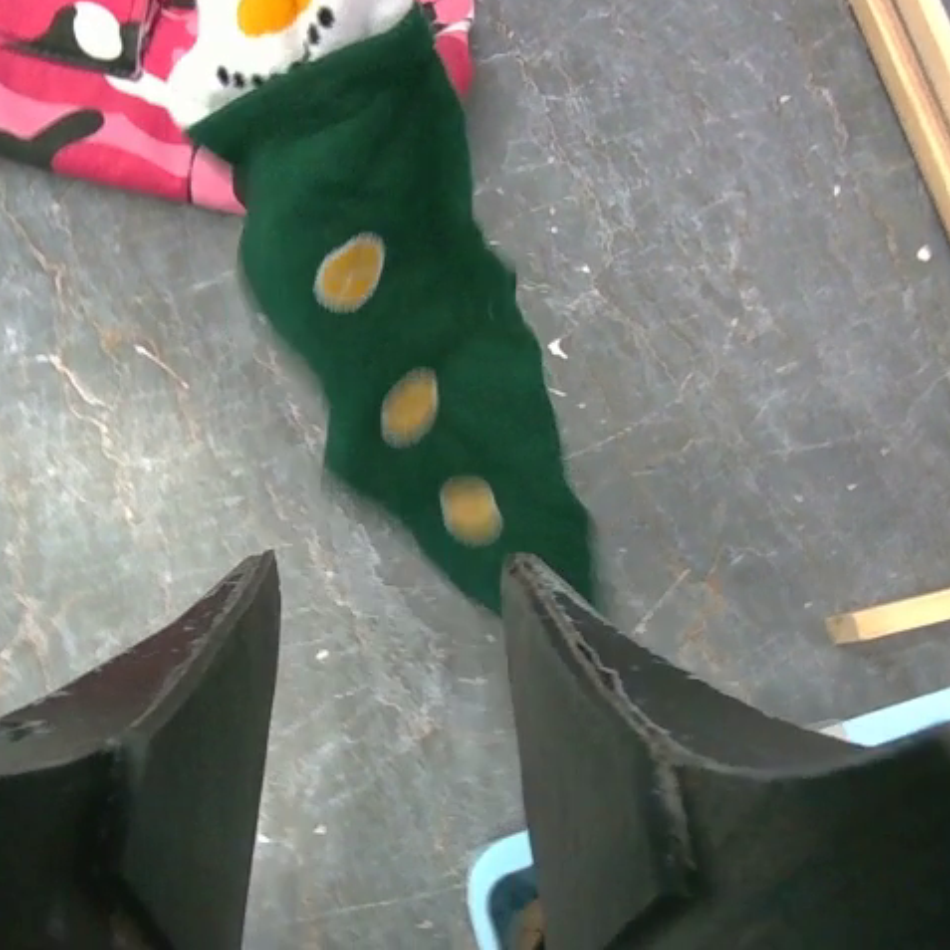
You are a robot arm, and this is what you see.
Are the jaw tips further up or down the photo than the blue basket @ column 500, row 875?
Up.
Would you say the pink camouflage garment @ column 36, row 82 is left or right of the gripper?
Left.
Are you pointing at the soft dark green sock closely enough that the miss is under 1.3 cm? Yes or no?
No.
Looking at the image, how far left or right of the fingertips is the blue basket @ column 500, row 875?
Right 3.5 cm.
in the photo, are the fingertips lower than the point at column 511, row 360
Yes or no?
Yes.
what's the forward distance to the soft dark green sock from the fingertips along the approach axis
8.0 cm.
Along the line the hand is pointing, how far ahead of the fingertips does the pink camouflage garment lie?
32.8 cm.
